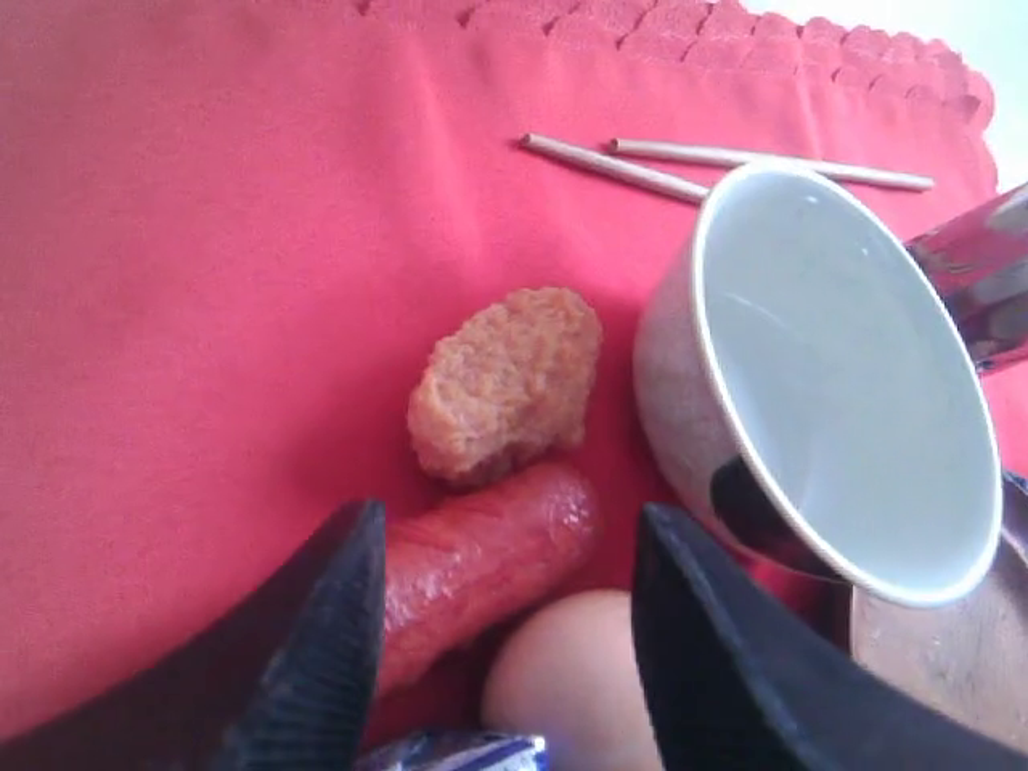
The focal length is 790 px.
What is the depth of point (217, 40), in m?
0.20
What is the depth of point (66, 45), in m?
0.18
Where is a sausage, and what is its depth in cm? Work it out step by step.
Pixel: (481, 554)
Endpoints: (432, 507), (504, 619)
Size in pixels = √((504 - 432)² + (619 - 507)²) = 133 px
True size ≈ 2.8 cm
Depth = focal length × true size / size in pixels = 790 × 2.8 / 133 = 16.6 cm
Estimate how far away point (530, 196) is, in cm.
24.6
